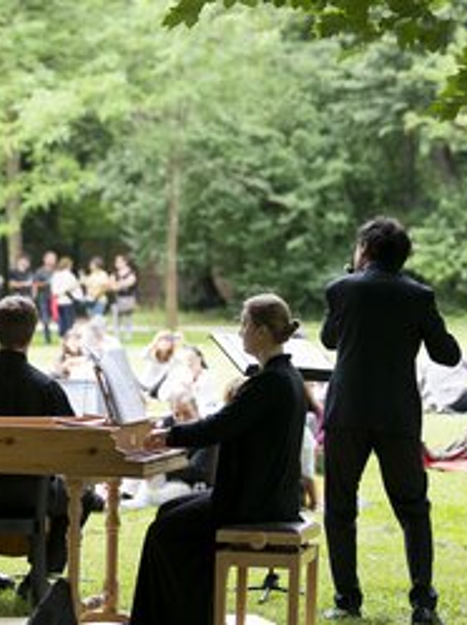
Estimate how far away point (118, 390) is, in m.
8.352
